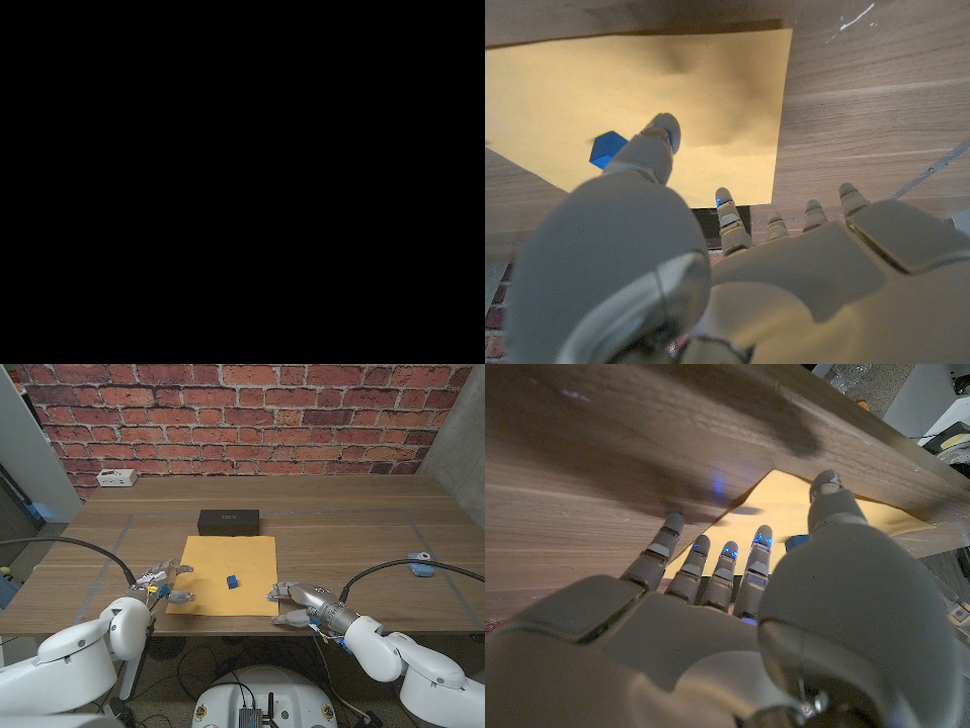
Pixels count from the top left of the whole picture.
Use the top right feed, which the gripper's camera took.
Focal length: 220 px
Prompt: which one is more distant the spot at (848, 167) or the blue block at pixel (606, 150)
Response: The more distant is the spot at (848, 167).

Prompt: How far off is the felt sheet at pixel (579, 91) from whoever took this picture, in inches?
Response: Estimated at 7.4in.

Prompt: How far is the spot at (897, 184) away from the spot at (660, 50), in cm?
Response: My estimate is 38.4cm.

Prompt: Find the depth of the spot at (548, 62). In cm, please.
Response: I'd estimate 16.7cm.

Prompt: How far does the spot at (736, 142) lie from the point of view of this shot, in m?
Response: I'd say 0.245m.

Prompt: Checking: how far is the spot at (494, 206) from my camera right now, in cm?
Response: 39.2cm or so.

